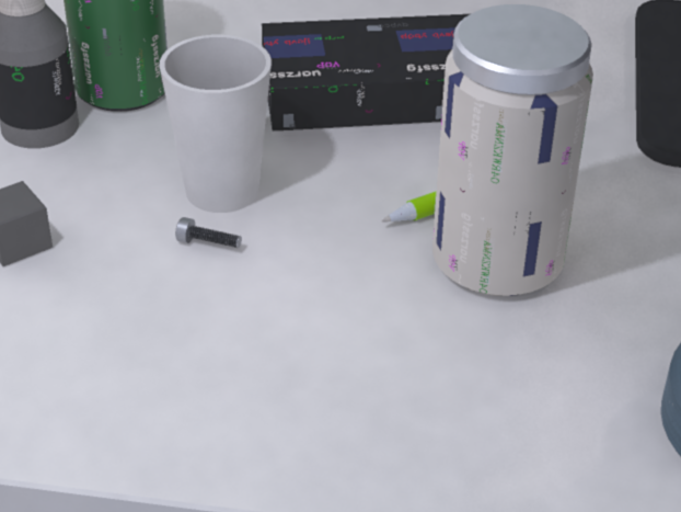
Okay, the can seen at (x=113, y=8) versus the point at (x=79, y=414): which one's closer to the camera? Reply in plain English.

the point at (x=79, y=414)

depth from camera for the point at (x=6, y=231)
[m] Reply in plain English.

I'd say 0.768 metres.

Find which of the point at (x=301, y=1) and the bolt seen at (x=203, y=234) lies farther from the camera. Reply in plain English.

The farther one is the point at (x=301, y=1).

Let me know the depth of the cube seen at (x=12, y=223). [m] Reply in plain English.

Depth: 0.768 metres.

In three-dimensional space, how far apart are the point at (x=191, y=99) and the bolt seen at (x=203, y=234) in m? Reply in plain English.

It's about 0.083 metres.

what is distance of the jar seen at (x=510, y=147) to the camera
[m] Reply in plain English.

It's 0.694 metres away.

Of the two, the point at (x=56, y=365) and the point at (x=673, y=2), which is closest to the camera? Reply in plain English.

Closer: the point at (x=56, y=365)

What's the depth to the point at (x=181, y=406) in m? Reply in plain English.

Roughly 0.697 metres from the viewpoint.

